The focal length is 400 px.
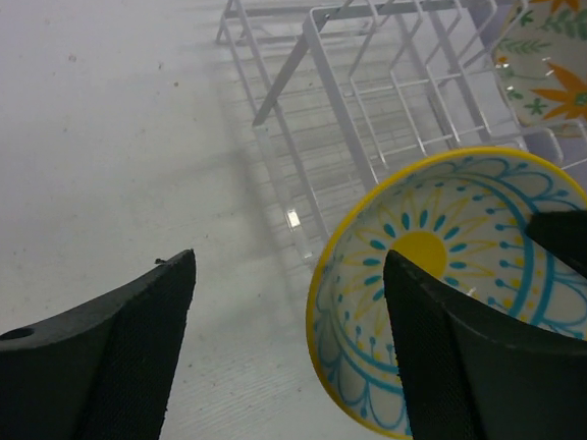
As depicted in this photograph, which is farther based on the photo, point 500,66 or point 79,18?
point 79,18

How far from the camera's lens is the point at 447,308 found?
9.0 cm

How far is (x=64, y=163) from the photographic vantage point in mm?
408

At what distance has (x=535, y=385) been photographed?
5.0cm

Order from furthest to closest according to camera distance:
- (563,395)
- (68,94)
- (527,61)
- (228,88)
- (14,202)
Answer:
(228,88) > (68,94) > (14,202) > (527,61) > (563,395)

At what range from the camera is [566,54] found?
306 millimetres

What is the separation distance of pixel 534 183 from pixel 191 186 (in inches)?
14.20

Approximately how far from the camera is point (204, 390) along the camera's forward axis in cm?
41.0

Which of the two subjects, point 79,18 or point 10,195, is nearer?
point 10,195

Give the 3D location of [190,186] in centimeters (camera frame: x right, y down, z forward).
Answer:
(-11.5, -3.7, 44.8)

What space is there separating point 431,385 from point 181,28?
509 mm

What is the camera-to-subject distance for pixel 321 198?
1.649ft

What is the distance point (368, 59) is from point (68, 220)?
0.446 meters

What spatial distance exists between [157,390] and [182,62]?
17.34 inches

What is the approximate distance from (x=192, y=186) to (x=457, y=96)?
1.469ft

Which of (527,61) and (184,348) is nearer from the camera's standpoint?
(527,61)

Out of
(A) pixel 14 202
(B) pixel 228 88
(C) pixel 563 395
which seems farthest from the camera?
(B) pixel 228 88

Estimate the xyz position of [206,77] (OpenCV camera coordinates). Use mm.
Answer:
(-106, -173, 482)

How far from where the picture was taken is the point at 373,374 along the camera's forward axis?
0.169 m

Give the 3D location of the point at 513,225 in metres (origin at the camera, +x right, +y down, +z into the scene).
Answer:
(0.099, 0.003, 0.174)

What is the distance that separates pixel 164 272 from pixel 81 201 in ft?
1.095

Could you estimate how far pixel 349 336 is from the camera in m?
0.169

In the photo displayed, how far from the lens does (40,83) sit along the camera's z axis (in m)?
0.417
